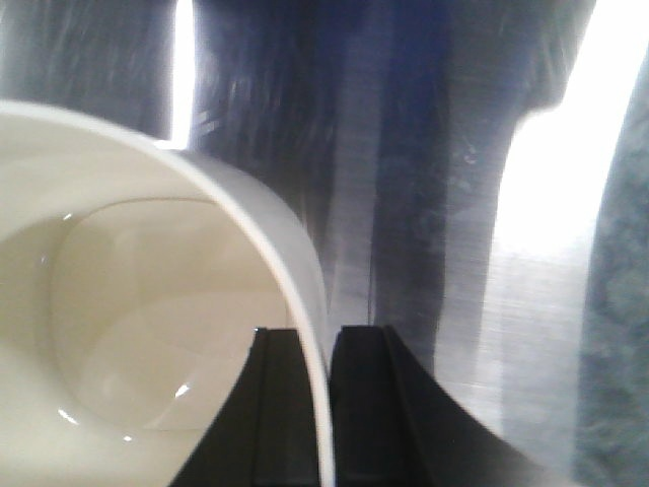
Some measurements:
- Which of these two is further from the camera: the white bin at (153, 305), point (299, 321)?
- the white bin at (153, 305)
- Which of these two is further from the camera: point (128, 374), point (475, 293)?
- point (475, 293)
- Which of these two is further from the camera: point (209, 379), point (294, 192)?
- point (294, 192)
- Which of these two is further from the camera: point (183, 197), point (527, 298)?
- point (527, 298)
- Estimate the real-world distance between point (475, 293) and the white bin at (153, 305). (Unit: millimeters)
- 140 millimetres
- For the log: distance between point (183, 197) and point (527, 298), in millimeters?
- 160 millimetres
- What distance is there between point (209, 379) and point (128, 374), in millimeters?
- 29 millimetres
